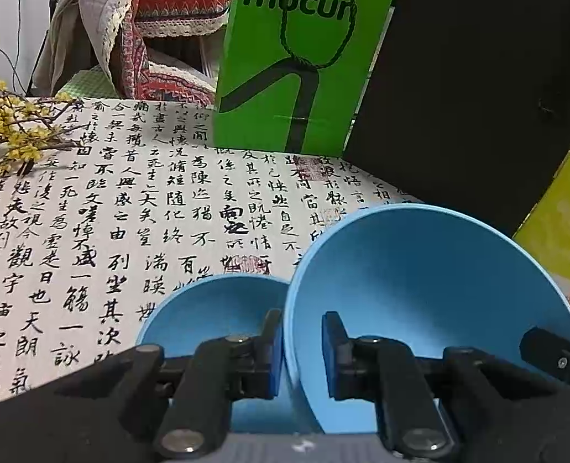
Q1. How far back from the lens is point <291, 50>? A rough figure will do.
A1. Looks like 44 centimeters.

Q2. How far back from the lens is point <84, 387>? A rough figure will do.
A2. Looks like 8 centimeters.

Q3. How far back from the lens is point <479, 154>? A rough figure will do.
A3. Looks like 46 centimeters.

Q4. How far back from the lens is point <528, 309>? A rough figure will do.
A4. Looks like 19 centimeters.

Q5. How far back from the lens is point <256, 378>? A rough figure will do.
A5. Looks like 10 centimeters.

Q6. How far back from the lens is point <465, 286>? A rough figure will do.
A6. Looks like 21 centimeters.

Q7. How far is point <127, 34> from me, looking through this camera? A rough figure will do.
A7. Around 74 centimeters.

